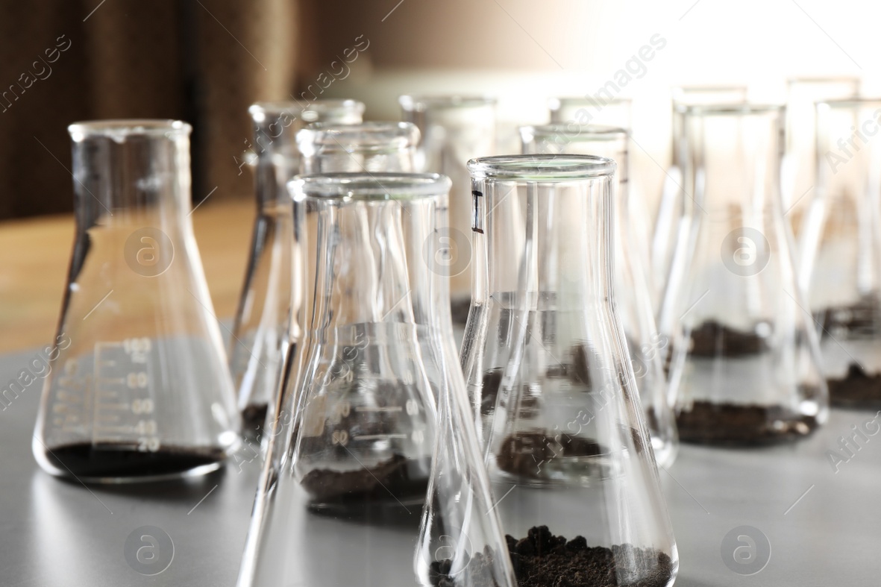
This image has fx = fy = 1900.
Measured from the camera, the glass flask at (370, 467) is 0.533 metres away.
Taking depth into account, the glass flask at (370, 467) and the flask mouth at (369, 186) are 0.080 metres apart.
